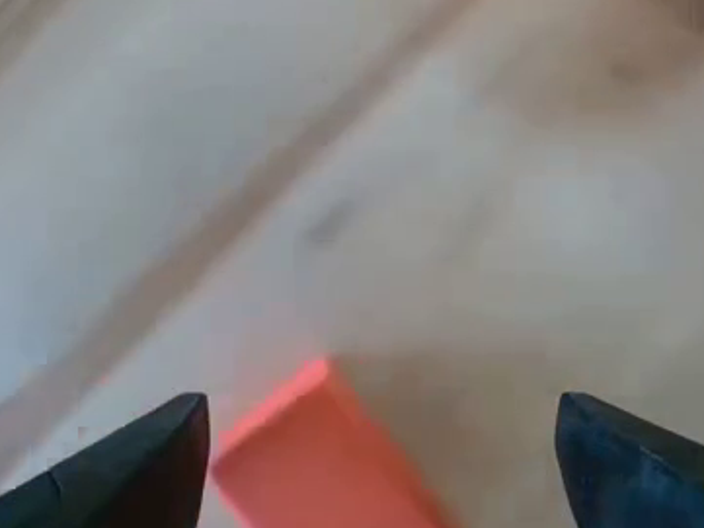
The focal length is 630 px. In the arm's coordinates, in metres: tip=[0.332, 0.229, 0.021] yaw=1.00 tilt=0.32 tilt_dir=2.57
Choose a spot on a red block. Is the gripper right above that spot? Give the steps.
Red block: pixel (316, 478)
Going straight down, the gripper lands at: (377, 397)
Error right in the picture ≈ -0.014 m
Error up in the picture ≈ -0.016 m
Picture right, in the arm's axes = (cos(yaw), sin(yaw)) = (cos(1.00), sin(1.00)) = (0.540, 0.841)
Picture up, in the arm's axes = (-sin(yaw), cos(yaw)) = (-0.841, 0.540)
Move = error right × picture right + error up × picture up = -0.014 × (0.540, 0.841) + (-0.016) × (-0.841, 0.540) = (0.006, -0.020) m
Target = tip + move = (0.332, 0.229) + (0.006, -0.020) = (0.338, 0.209) m
Distance to move = √(0.006² + (-0.020)²) = 0.021 m
Lined up (within 0.02 m)? 0.021 ≥ 0.02, so no
